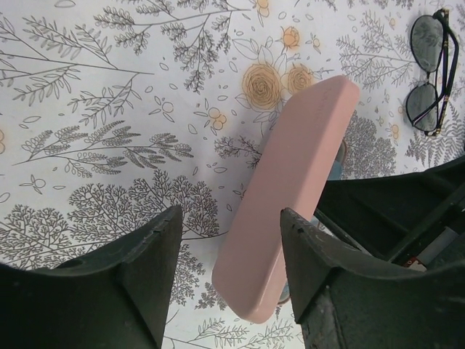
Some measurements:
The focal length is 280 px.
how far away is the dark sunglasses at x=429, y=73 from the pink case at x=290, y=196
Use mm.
303 millimeters

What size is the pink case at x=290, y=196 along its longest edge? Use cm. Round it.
16 centimeters

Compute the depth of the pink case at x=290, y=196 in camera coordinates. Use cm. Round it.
17 centimeters

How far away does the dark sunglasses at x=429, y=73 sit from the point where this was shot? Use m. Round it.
0.34 meters

